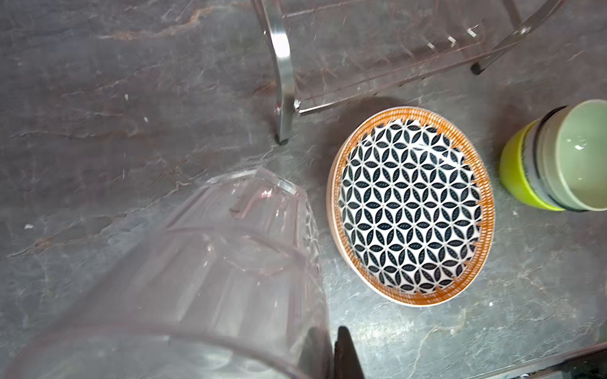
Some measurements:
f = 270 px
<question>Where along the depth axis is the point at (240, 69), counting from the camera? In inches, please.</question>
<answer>12.9 inches</answer>
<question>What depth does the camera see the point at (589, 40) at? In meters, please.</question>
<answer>0.436 meters</answer>
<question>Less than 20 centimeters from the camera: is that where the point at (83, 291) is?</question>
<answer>Nope</answer>
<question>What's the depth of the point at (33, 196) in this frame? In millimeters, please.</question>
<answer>281 millimeters</answer>
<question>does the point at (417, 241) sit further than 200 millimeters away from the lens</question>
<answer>Yep</answer>
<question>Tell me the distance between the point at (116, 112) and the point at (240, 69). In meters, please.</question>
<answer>0.137 meters</answer>
